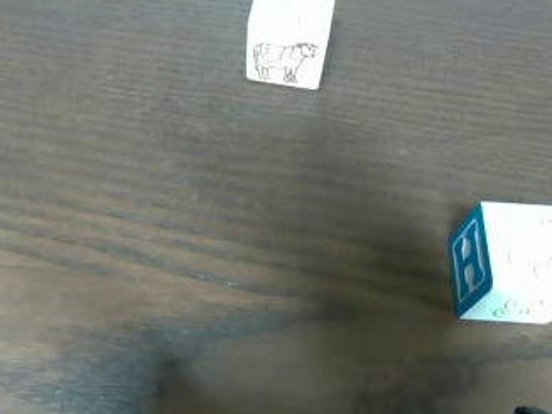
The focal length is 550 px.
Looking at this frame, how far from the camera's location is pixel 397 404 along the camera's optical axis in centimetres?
17.6

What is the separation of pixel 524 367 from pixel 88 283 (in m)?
0.151

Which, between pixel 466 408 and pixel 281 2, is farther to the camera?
pixel 281 2

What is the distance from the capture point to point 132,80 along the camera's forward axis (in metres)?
0.228

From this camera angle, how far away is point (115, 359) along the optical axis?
175mm

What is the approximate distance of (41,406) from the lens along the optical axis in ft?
0.546

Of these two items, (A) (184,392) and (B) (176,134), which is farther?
(B) (176,134)

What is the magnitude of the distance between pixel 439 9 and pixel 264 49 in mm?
96

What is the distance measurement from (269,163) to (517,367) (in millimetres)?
113

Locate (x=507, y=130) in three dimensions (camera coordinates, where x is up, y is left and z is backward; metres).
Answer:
(0.031, -0.094, -0.231)

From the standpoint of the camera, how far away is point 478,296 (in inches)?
6.89

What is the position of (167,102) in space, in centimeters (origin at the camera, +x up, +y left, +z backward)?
(4.3, 4.4, -22.5)

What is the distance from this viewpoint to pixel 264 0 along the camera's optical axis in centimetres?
21.1

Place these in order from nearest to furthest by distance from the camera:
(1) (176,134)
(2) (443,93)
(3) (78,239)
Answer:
(3) (78,239) < (1) (176,134) < (2) (443,93)

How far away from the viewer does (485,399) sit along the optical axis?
17.9 centimetres

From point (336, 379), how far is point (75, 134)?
136 mm

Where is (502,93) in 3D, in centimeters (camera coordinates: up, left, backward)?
(4.8, -9.5, -24.0)

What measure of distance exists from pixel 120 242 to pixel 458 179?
5.14 inches

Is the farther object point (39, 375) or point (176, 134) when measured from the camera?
point (176, 134)

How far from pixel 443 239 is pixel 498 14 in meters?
0.123

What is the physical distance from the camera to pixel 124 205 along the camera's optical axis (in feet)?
0.660

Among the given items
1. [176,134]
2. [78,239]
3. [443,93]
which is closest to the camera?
[78,239]

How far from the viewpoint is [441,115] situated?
23.2 cm
